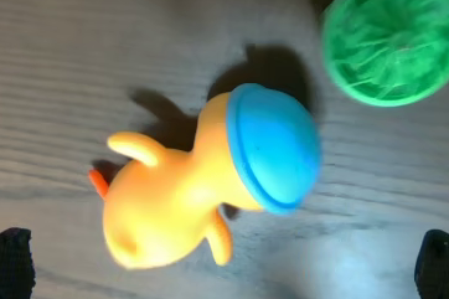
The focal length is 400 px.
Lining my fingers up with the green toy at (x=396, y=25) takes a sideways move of 2.5 in right.
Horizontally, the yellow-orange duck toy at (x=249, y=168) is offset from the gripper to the right.
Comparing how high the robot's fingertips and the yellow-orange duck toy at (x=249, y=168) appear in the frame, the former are lower.
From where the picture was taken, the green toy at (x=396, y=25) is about 5.7 in away.
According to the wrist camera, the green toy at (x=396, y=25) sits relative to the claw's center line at 1.4 in up.
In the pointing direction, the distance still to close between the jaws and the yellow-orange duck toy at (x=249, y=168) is 2.0 in.
